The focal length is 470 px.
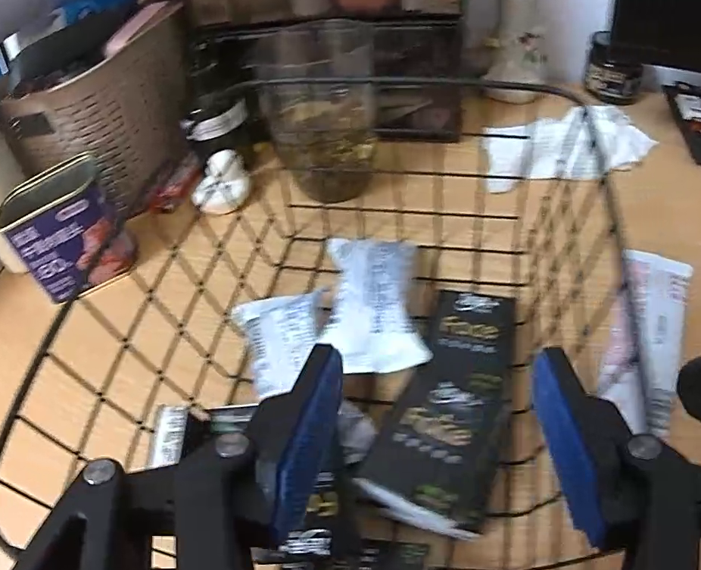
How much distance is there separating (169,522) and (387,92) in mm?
358

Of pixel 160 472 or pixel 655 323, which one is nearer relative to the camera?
pixel 160 472

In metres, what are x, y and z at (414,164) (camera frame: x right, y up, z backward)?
(0.052, 0.099, -0.374)

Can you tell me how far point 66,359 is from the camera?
29.6 cm

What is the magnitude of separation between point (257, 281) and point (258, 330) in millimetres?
70

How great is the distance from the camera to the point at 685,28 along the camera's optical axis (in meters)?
0.236

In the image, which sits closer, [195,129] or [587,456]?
[587,456]

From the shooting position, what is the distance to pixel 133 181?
0.355 m

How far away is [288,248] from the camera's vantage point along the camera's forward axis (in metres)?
0.332

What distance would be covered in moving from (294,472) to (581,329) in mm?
226

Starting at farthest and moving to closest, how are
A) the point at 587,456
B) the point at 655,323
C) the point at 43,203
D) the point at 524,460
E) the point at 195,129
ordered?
the point at 195,129
the point at 43,203
the point at 655,323
the point at 524,460
the point at 587,456

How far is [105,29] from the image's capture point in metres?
0.304

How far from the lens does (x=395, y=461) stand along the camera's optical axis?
0.182 m

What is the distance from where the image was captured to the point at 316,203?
1.170 feet

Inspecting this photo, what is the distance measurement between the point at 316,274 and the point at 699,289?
0.264m

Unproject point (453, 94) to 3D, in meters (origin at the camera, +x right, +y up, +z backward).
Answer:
(0.082, 0.156, -0.354)

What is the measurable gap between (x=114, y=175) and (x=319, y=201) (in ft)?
0.574

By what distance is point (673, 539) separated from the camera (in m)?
0.048

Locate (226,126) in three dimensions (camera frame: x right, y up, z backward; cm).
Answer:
(-10.4, 12.4, -35.3)

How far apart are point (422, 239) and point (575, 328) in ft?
0.396

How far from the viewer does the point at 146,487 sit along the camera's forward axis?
0.077m

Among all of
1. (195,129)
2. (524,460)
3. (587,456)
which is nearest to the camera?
(587,456)
